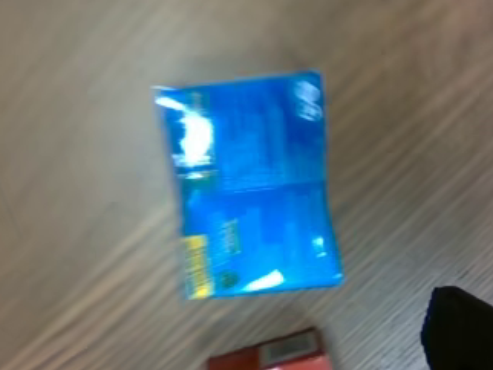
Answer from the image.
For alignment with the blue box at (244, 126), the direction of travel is right.
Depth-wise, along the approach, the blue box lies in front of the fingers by 15.9 cm.
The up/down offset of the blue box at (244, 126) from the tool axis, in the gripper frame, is 3.1 cm down.
